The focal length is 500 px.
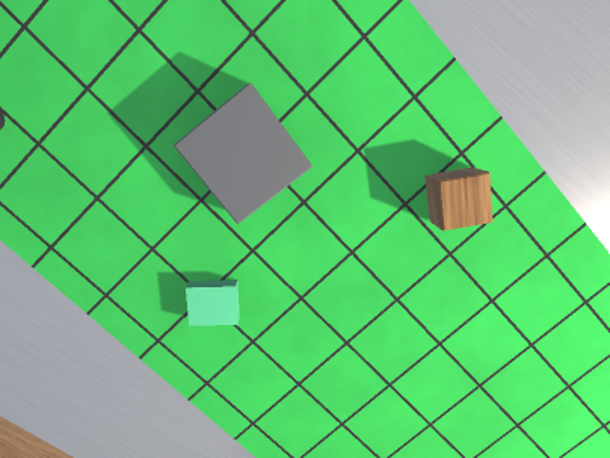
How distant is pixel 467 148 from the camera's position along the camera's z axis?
325mm

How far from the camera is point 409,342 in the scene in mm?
354

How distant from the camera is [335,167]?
32.4 cm

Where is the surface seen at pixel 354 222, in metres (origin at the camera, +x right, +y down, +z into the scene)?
(0.033, -0.004, 0.333)

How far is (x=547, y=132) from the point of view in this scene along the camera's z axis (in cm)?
32.6

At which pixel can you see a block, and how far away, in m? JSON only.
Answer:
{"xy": [213, 303], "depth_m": 0.327}

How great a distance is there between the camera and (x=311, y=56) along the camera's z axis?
0.310 metres

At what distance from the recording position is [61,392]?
35.2cm

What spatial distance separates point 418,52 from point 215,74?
12.5 centimetres

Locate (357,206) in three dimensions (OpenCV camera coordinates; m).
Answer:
(0.034, -0.014, 0.331)

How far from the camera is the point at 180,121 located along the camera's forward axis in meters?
0.314

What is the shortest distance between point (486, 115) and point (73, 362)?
32.8 centimetres

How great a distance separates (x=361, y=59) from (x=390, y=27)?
2.4 centimetres

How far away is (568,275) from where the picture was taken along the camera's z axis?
1.140 feet
